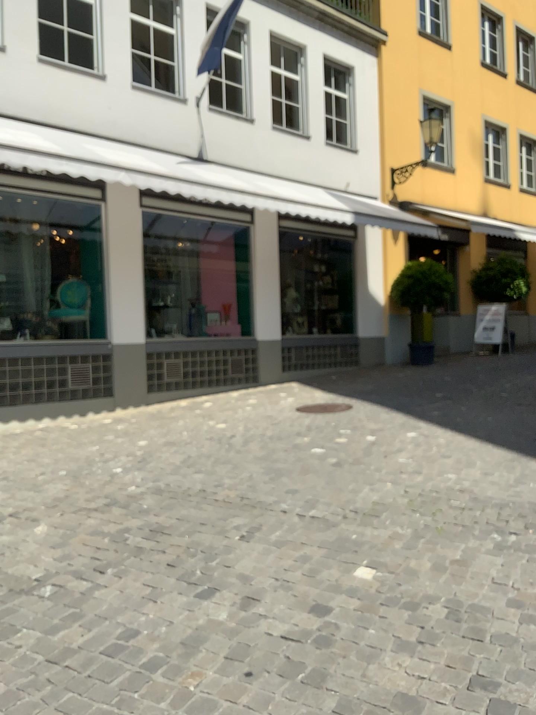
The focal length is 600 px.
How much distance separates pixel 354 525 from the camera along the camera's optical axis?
362 centimetres

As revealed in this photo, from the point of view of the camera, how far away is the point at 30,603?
2744mm

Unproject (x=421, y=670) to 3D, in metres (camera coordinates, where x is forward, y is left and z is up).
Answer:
(2.20, -0.56, -1.16)

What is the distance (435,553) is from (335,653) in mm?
1091

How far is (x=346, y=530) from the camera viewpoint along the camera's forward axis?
139 inches

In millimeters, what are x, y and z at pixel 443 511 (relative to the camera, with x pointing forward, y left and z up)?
(3844, -1122, -999)

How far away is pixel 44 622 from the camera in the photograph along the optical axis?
257 centimetres

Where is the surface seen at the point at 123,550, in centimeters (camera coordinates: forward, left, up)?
(331, 81, -108)

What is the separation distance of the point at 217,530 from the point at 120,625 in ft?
3.56

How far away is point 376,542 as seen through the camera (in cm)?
336

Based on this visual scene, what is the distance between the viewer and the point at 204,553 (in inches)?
128

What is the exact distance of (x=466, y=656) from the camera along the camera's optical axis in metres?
2.28

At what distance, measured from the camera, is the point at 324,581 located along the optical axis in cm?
290

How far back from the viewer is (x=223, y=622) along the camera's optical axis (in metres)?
2.54
